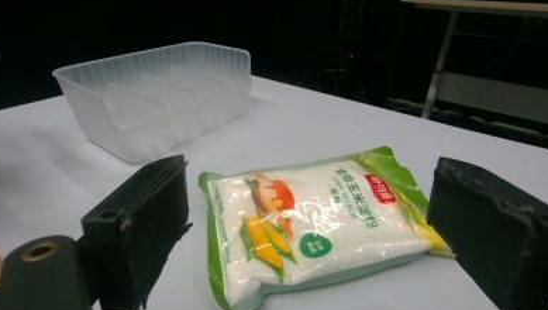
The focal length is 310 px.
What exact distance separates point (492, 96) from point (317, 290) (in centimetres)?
167.9

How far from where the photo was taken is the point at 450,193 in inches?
2.98

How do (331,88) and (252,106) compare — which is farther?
(331,88)

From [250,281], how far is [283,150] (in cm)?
21.8

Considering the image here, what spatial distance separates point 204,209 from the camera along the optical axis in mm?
300

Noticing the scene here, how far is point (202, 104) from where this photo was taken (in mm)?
400

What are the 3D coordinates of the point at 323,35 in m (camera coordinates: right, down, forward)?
(0.260, -0.628, 1.618)

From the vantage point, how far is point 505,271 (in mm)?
61

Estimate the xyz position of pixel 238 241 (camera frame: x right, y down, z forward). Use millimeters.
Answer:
(-26, 65, 229)

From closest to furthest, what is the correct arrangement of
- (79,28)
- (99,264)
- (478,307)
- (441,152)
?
(99,264)
(478,307)
(441,152)
(79,28)

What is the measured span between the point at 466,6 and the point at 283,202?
111.4cm

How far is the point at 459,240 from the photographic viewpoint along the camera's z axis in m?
0.074

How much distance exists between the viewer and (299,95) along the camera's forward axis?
572 millimetres

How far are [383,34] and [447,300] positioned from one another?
208.3 centimetres

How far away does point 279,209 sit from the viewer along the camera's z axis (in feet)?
0.825

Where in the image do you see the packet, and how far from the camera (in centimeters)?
(317, 223), 24.8 centimeters

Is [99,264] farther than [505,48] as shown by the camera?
No

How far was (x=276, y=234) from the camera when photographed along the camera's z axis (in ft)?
0.770
